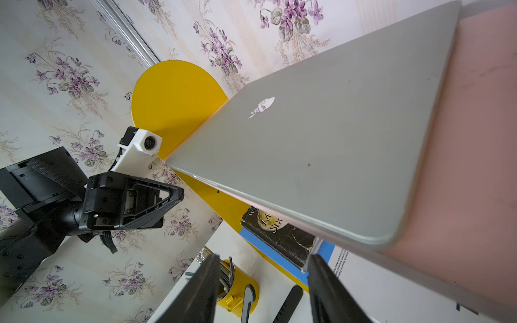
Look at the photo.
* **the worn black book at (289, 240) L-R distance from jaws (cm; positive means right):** 6
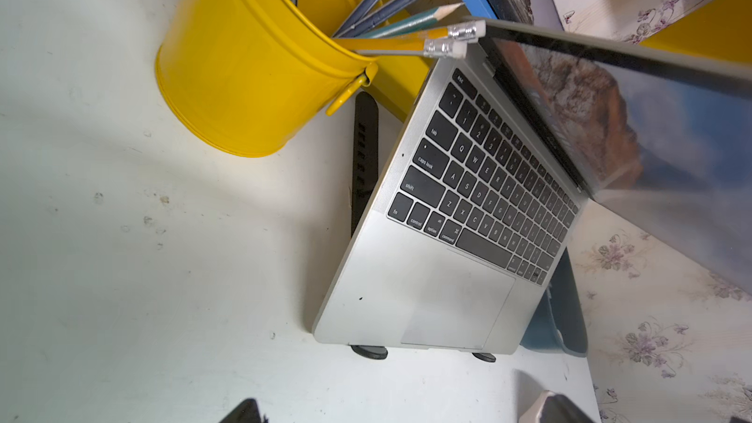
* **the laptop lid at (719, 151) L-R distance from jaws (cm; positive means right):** 13
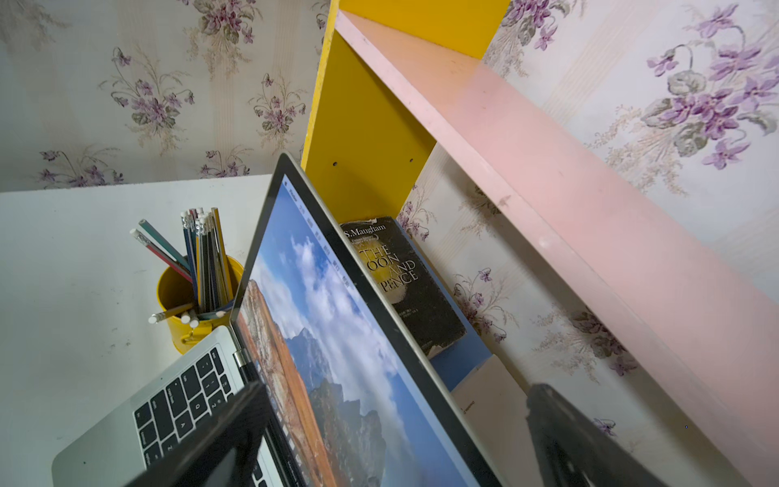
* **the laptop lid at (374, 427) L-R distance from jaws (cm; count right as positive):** -1
